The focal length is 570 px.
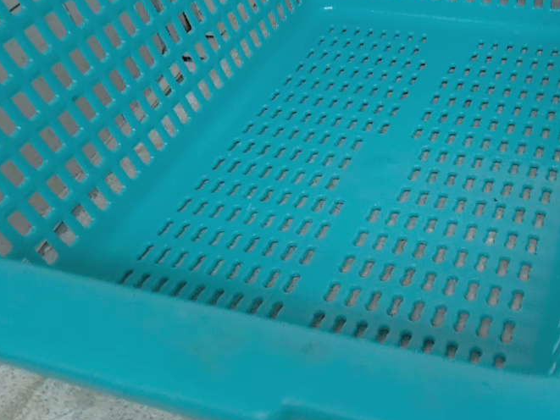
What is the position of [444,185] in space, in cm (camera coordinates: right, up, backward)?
(7.5, 1.1, -25.6)

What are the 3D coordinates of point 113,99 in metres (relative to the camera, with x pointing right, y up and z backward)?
(-0.064, 0.041, -0.283)

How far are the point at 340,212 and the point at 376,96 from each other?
0.291 feet

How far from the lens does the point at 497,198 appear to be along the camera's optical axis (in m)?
0.241

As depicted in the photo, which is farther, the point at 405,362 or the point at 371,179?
the point at 371,179

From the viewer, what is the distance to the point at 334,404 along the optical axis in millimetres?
72

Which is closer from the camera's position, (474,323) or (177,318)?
(177,318)

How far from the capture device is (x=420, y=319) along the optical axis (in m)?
0.206

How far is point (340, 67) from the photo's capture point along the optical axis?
351 millimetres

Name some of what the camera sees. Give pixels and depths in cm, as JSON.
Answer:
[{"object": "teal basket", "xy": [447, 400], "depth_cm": 6.7}]

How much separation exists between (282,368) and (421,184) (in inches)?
7.71

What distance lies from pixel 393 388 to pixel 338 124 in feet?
0.816

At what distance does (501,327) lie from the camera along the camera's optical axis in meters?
0.192

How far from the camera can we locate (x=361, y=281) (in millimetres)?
227

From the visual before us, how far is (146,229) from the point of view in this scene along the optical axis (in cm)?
28.1

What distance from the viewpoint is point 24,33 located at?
0.248 m

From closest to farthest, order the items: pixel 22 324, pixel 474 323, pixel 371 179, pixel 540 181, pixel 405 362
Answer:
pixel 405 362, pixel 22 324, pixel 474 323, pixel 540 181, pixel 371 179

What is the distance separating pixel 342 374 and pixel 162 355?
27 mm
